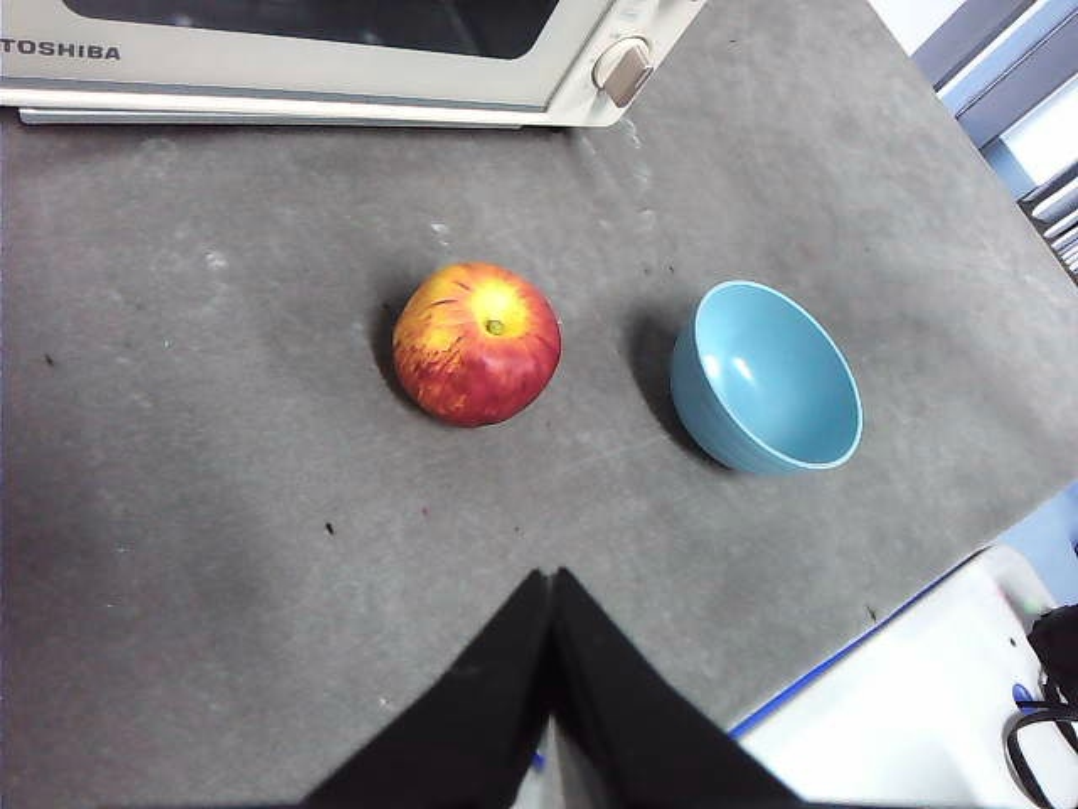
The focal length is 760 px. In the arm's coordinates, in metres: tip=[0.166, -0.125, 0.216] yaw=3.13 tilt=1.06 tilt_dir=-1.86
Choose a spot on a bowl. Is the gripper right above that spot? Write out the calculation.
Bowl: pixel (762, 383)
Spot straight below the gripper: (301, 801)
Error right in the picture ≈ 0.238 m
Error up in the picture ≈ 0.252 m
Picture right, in the arm's axes = (cos(yaw), sin(yaw)) = (cos(3.13), sin(3.13)) = (-1.000, 0.012)
Picture up, in the arm's axes = (-sin(yaw), cos(yaw)) = (-0.012, -1.000)
Move = error right × picture right + error up × picture up = 0.238 × (-1.000, 0.012) + 0.252 × (-0.012, -1.000) = (-0.241, -0.249) m
New position = tip + move = (0.166, -0.125) + (-0.241, -0.249) = (-0.075, -0.374) m
Length of the move = √((-0.241)² + (-0.249)²) = 0.347 m
Lined up (within 0.02 m)? 0.347 ≥ 0.02, so no
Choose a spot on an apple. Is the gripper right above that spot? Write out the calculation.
Apple: pixel (477, 337)
Spot straight below the gripper: (301, 801)
Error right in the picture ≈ 0.027 m
Error up in the picture ≈ 0.167 m
Picture right, in the arm's axes = (cos(yaw), sin(yaw)) = (cos(3.13), sin(3.13)) = (-1.000, 0.012)
Picture up, in the arm's axes = (-sin(yaw), cos(yaw)) = (-0.012, -1.000)
Move = error right × picture right + error up × picture up = 0.027 × (-1.000, 0.012) + 0.167 × (-0.012, -1.000) = (-0.029, -0.167) m
New position = tip + move = (0.166, -0.125) + (-0.029, -0.167) = (0.137, -0.292) m
Length of the move = √((-0.029)² + (-0.167)²) = 0.169 m
Lined up (within 0.02 m)? 0.169 ≥ 0.02, so no
